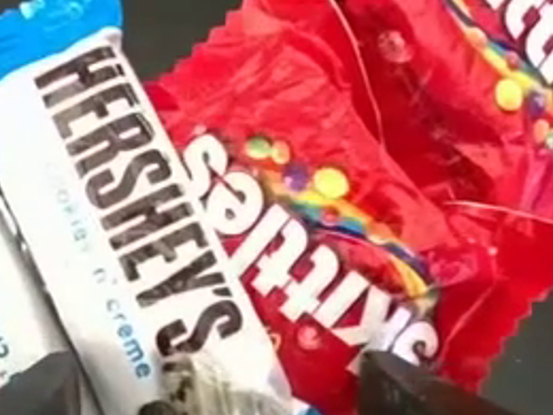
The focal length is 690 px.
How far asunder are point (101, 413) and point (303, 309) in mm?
36

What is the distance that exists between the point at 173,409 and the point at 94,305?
0.066 feet

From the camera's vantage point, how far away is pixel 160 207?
106mm

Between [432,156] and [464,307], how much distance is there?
2.5cm

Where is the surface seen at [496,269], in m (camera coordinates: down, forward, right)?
(0.010, 0.118, 0.035)

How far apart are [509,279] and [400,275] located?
21 millimetres

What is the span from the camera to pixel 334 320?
10.9 centimetres

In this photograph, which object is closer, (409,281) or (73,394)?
(73,394)

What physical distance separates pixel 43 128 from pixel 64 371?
1.48 inches

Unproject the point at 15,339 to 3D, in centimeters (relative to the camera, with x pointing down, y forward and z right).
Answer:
(2.0, 9.9, -4.0)

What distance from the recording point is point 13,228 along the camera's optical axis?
0.10 meters

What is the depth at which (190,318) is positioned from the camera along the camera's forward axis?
10.4 cm

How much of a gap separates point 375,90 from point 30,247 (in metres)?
0.06

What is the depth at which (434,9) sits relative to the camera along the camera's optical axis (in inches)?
4.77

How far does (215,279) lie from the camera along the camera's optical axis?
106 mm

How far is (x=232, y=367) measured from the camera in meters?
0.10

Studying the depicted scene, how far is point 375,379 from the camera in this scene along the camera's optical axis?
0.333ft

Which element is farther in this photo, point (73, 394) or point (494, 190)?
point (494, 190)

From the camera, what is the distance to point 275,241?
0.11 m

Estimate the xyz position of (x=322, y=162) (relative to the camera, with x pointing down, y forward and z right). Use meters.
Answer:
(-0.007, 0.113, 0.007)

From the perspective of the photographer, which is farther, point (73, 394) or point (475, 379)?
point (475, 379)
